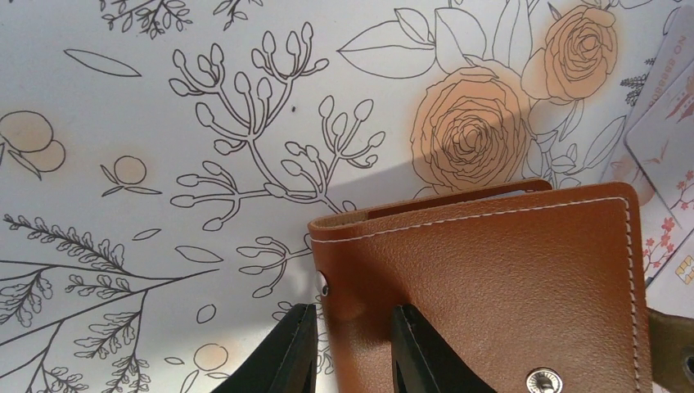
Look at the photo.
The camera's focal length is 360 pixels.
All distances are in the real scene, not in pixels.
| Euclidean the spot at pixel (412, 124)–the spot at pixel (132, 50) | 6.8cm |
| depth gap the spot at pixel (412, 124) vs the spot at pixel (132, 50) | 2.0cm |
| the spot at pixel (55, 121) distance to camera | 7.5cm |
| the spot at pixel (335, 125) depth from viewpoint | 9.0cm |
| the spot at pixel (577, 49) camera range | 10.2cm |
